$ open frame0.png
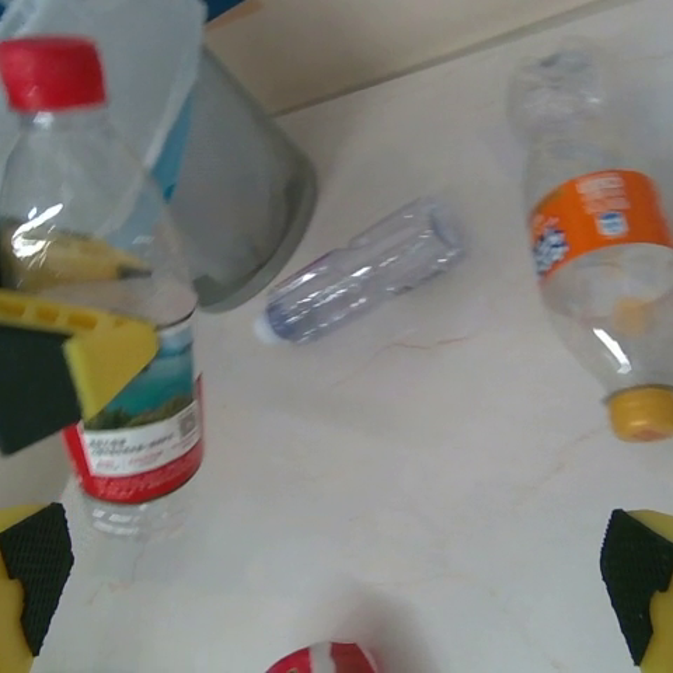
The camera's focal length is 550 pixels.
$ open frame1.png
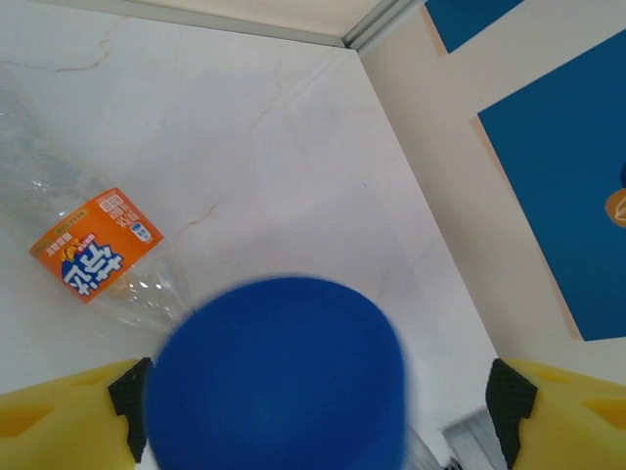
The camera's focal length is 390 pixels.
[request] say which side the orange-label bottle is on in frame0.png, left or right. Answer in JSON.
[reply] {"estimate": "right"}
